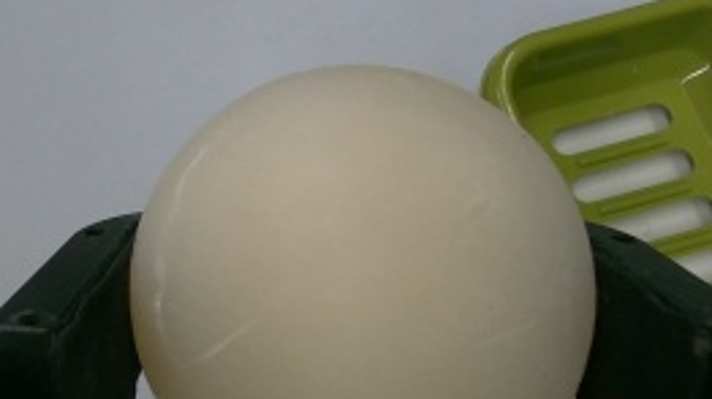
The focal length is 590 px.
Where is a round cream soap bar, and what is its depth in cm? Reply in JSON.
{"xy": [365, 278], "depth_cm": 7.5}
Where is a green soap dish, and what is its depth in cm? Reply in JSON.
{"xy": [661, 93], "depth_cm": 20.1}
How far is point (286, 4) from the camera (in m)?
0.233
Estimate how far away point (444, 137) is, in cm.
7.8
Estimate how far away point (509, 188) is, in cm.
7.7
